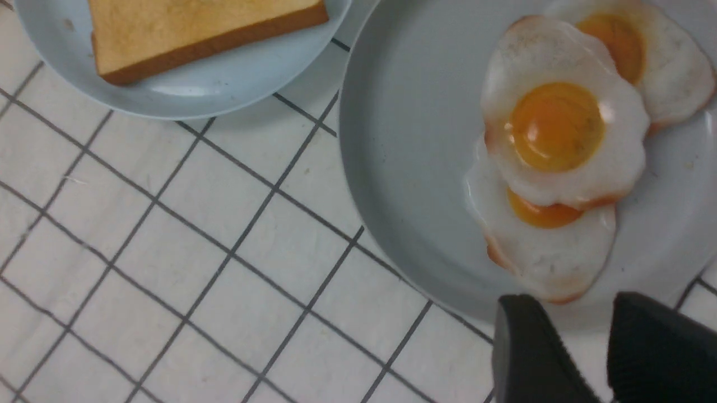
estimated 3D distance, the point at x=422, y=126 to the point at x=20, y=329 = 23.8 centimetres.
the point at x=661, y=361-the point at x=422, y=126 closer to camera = The point at x=661, y=361.
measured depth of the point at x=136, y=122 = 27.6 centimetres.
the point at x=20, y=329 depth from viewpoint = 27.1 centimetres.
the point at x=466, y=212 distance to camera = 25.4 centimetres.
